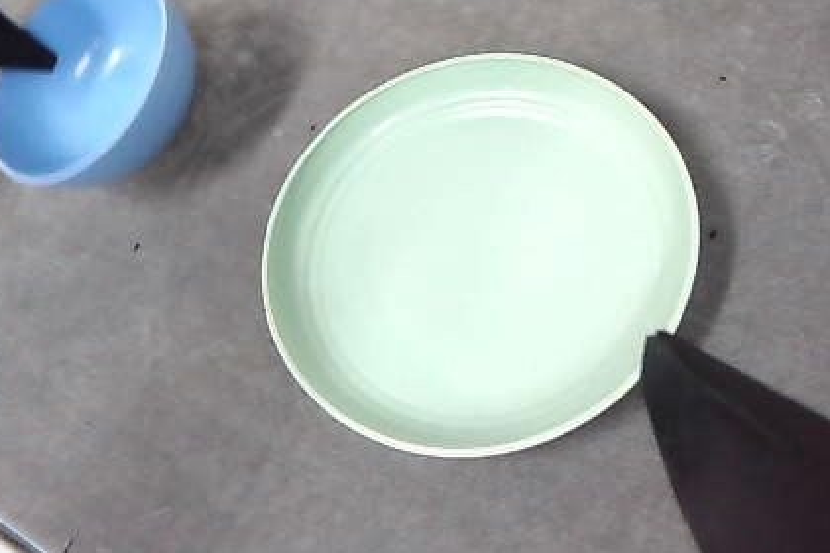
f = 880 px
Prompt: Straight-line distance, gripper fingertips to the green plate at 482,239 (inches)? Format: JSON
Response: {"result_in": 12.0}

Prompt: how far is the blue bowl at 79,122 off the gripper centerline, left or right (inches)? Format: JSON Use signs: + is left.
Response: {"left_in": 5.7}

Prompt: Would moving the gripper 30 inches in its pointing direction leave it still before the blue bowl at 79,122? Format: JSON
Response: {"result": false}

